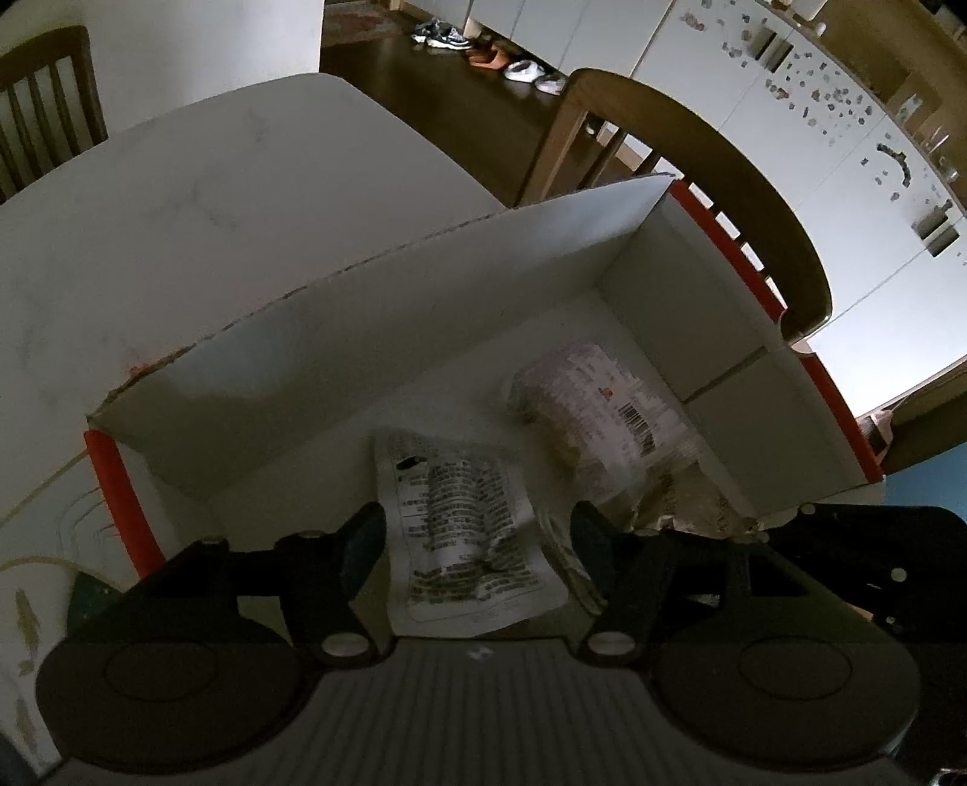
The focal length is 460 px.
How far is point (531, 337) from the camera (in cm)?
26.9
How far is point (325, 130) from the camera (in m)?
0.306
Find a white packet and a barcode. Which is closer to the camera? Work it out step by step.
White packet: at (468, 566), depth ≈ 16.1 cm
Barcode: at (633, 418), depth ≈ 20.7 cm
Compare the depths: 16.1 < 20.7
Closer to the camera: white packet
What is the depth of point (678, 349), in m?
0.258
